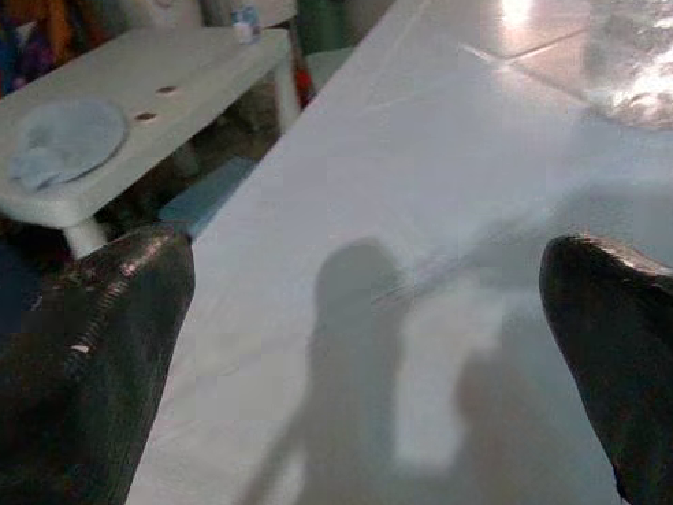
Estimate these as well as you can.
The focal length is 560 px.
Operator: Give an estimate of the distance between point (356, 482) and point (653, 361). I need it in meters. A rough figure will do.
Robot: 0.09
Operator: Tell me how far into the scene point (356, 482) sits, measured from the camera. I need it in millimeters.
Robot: 148
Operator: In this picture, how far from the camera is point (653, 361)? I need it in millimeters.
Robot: 73
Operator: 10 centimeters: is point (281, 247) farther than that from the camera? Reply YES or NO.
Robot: YES
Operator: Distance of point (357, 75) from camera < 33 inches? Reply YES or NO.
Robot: YES
